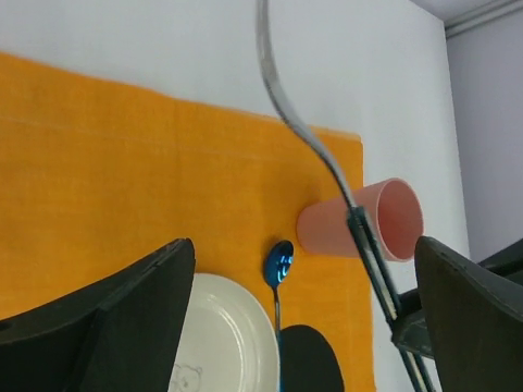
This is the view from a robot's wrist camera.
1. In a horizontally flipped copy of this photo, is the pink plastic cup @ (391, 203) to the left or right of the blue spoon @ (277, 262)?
left
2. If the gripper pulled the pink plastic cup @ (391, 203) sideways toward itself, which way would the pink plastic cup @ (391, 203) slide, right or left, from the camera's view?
left
